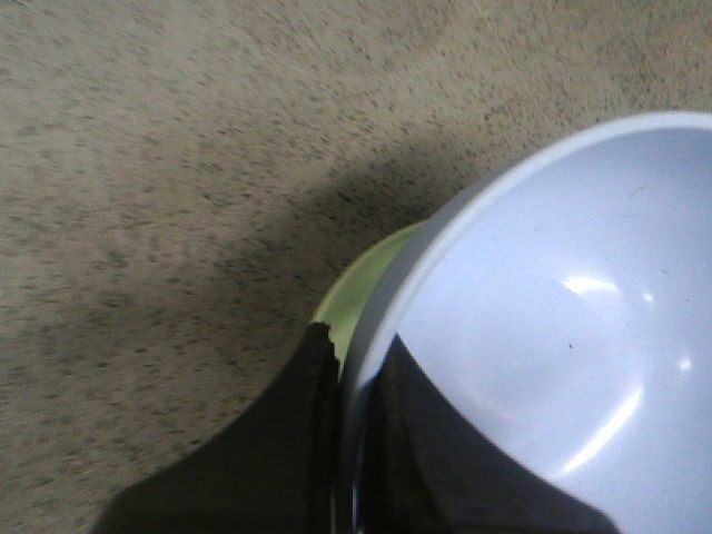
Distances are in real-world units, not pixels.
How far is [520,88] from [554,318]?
6.40 inches

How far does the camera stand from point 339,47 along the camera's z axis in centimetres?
25.8

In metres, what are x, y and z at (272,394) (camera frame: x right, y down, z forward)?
(-0.013, 0.023, 0.083)

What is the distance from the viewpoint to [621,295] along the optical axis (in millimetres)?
162

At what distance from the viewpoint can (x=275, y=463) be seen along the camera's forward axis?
63 millimetres

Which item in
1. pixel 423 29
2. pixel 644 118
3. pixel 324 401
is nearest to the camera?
pixel 324 401

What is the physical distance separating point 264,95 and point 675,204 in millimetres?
167

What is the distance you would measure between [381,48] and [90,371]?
0.188 metres

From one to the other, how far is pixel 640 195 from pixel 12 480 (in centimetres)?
21.2

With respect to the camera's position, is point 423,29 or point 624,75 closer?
point 423,29

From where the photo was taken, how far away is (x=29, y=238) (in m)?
0.203

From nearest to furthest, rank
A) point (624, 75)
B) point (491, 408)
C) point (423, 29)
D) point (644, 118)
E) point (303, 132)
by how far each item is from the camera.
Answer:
point (644, 118), point (491, 408), point (303, 132), point (423, 29), point (624, 75)

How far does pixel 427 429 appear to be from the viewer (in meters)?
0.075

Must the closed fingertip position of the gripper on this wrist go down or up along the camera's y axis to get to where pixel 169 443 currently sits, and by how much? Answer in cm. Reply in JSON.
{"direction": "down", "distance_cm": 3.9}

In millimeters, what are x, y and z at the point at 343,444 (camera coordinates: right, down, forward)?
(-2, 35, 96)

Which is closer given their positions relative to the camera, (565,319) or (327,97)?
(565,319)

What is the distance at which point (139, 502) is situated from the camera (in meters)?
0.052

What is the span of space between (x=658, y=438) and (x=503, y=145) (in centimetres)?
15.3

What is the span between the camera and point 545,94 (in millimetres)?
288

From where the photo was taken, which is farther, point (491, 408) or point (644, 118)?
point (491, 408)

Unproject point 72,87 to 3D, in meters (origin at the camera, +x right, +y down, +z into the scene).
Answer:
(-0.112, -0.062, 0.219)

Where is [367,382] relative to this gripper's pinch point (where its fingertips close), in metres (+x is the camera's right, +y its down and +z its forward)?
(0.002, -0.010, -0.023)

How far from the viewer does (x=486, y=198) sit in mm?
104

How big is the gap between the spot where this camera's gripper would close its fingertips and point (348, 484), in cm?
2.3

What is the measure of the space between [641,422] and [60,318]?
196mm

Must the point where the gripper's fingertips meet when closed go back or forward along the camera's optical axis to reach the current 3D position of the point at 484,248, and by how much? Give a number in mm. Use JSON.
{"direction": "forward", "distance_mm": 27}

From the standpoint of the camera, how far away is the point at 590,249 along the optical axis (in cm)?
15.5
